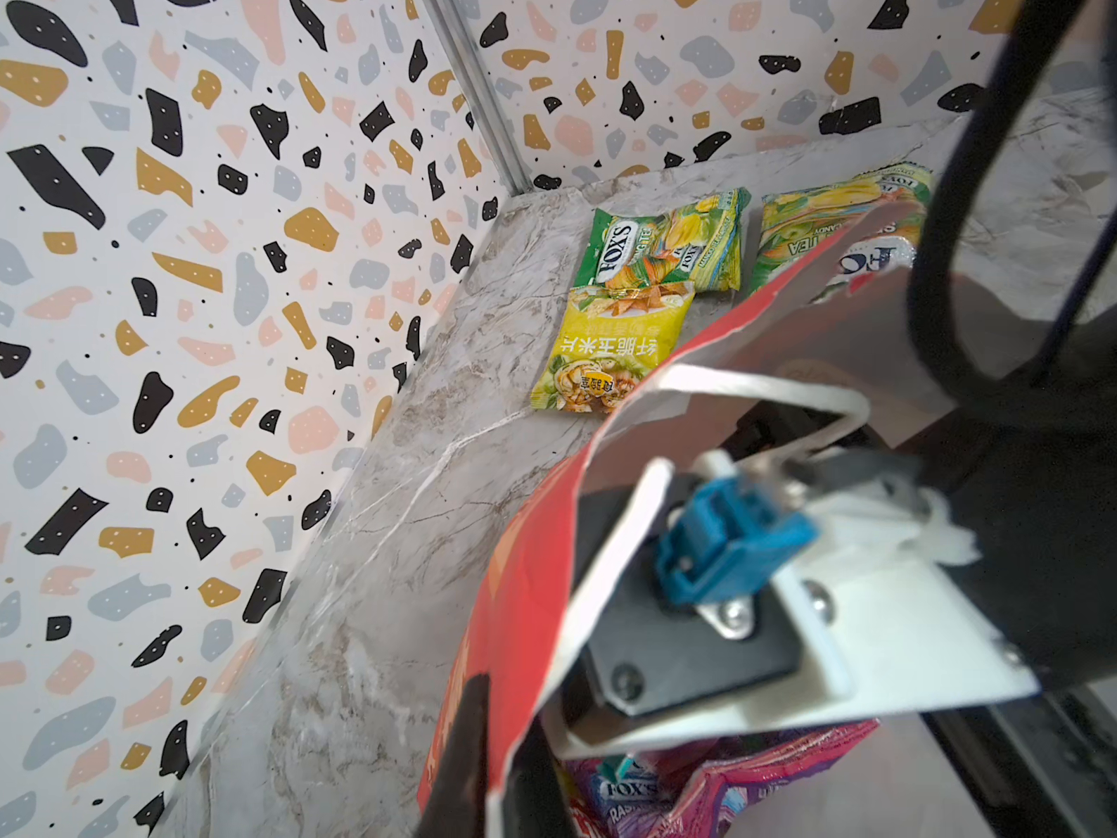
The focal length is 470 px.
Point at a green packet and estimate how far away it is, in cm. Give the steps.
Position in the image: (678, 247)
Edge pixels: (589, 239), (739, 239)
Span in the image = 739 - 589 = 150 px
Physical span ≈ 15.7 cm
Distance from the camera = focal length × physical span / span in the image = 470 × 15.7 / 150 = 49.2 cm
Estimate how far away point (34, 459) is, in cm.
36.0
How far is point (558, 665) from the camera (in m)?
0.071
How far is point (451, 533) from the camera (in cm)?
45.3
